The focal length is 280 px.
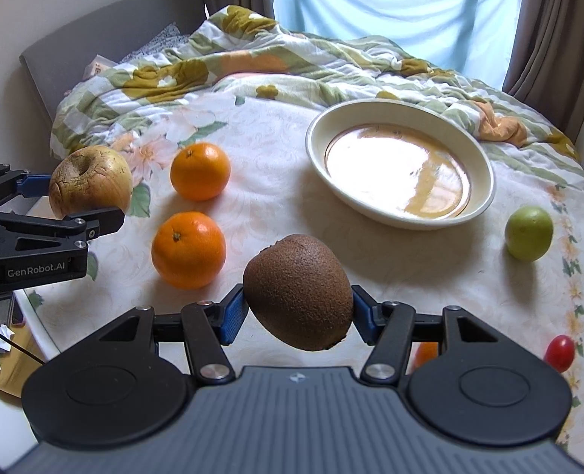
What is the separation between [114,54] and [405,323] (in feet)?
4.56

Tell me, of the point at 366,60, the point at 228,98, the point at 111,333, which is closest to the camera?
the point at 111,333

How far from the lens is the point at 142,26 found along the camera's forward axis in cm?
90.1

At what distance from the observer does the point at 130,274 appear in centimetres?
20.9

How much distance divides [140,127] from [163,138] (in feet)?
1.63

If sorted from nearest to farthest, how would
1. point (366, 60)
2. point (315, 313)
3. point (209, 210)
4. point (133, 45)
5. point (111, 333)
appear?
point (111, 333), point (315, 313), point (209, 210), point (366, 60), point (133, 45)

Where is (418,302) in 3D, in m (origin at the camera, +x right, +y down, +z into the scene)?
(0.092, 0.049, 0.187)

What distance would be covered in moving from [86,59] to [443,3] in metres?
1.60

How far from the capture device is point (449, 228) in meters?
0.22

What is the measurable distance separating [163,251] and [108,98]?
86.9 cm

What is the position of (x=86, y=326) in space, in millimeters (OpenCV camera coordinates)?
(-170, 76, 179)

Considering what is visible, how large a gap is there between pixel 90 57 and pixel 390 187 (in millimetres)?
1262

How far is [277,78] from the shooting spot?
70.2 centimetres

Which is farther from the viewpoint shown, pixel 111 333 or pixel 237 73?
pixel 237 73

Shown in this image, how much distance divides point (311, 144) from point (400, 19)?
1323 mm

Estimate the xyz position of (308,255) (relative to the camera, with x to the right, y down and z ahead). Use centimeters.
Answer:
(0.7, 0.7, 11.4)

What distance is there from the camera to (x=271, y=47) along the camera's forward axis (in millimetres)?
751

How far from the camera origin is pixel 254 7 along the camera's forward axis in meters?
1.10

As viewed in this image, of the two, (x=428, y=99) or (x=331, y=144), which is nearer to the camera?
(x=331, y=144)

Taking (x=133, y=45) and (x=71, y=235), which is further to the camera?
(x=133, y=45)

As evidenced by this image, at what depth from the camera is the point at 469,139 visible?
25.2 centimetres

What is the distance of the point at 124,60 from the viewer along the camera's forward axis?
2.881 ft

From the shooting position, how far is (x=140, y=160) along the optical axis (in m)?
0.30
